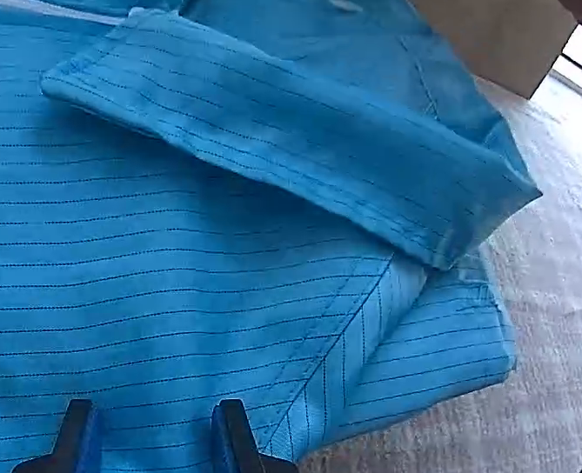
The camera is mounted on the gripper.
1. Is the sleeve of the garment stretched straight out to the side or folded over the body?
Folded over the body
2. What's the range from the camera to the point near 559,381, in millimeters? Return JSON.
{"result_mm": 328}
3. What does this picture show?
A blue garment with thin dark stripes lies on a light grey textured surface, with two dark gripper fingers at the bottom edge.
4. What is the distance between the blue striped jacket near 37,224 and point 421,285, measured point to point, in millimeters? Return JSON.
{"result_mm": 116}
